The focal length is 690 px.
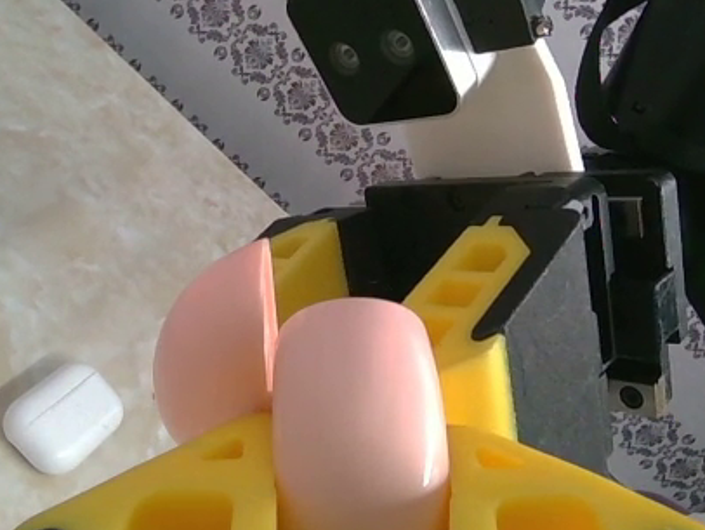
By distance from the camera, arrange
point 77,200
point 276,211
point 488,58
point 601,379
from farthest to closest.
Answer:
point 276,211 → point 77,200 → point 488,58 → point 601,379

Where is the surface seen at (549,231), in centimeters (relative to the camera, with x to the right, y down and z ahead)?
(4.0, -0.7, 13.7)

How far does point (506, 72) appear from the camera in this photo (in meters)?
0.173

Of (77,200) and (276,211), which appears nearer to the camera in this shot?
(77,200)

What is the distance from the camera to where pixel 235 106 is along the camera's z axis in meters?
0.701

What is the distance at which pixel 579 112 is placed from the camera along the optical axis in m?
0.227

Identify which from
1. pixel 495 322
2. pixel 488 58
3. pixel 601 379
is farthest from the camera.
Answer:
pixel 488 58

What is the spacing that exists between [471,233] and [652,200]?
44mm

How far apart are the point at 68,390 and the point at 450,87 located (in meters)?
0.280

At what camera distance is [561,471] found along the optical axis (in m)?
0.076

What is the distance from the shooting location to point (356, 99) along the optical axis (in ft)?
0.593

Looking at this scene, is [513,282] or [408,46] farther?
[408,46]

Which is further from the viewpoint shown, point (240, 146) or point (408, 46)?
point (240, 146)

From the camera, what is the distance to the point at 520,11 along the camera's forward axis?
0.502ft

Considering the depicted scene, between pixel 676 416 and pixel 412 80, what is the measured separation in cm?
70.6

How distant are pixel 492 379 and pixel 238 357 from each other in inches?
1.75

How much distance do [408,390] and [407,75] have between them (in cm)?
10.9

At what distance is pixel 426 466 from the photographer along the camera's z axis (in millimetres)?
72

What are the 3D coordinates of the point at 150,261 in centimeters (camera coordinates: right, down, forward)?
(-14.4, -0.3, 49.1)

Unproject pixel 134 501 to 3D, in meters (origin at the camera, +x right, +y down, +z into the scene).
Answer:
(-0.022, 0.024, 0.070)

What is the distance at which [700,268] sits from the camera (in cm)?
25.2

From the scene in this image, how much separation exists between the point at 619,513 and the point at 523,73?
127 millimetres

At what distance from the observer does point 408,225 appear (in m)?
0.190
